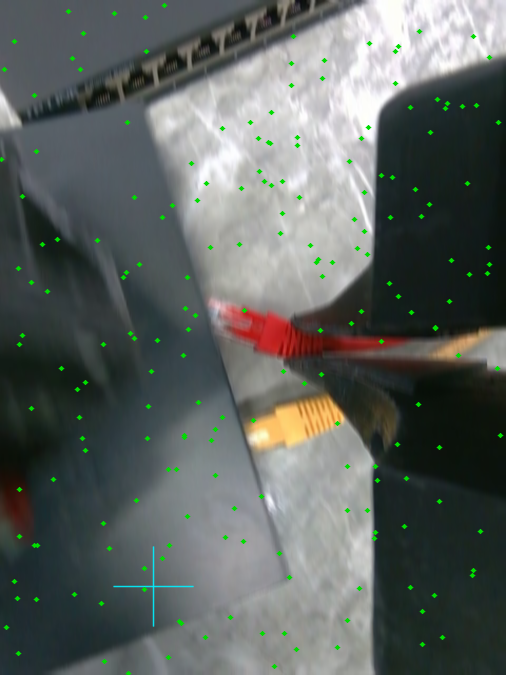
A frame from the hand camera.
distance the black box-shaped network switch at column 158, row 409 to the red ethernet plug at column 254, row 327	4 centimeters
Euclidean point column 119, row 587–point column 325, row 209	15 centimeters
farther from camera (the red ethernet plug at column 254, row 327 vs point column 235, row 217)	point column 235, row 217
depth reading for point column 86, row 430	12 centimeters
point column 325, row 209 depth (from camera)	17 centimeters
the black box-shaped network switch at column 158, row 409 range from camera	12 centimeters
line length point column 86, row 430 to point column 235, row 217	9 centimeters
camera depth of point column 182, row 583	12 centimeters
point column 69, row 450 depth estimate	12 centimeters
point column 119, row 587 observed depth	12 centimeters
